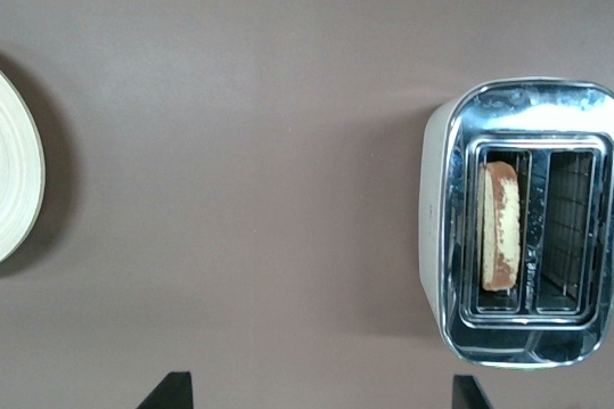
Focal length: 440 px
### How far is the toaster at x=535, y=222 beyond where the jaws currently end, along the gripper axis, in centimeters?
About 21.5 cm along the axis.

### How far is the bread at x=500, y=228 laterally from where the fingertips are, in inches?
Around 5.3 in right.

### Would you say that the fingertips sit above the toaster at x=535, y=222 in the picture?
Nope.

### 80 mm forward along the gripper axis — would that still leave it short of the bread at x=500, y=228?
Yep.

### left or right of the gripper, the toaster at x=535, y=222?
Hmm, right.

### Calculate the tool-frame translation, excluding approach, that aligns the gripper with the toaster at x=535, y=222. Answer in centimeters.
The gripper should go 16.6 cm right and 3.6 cm up.

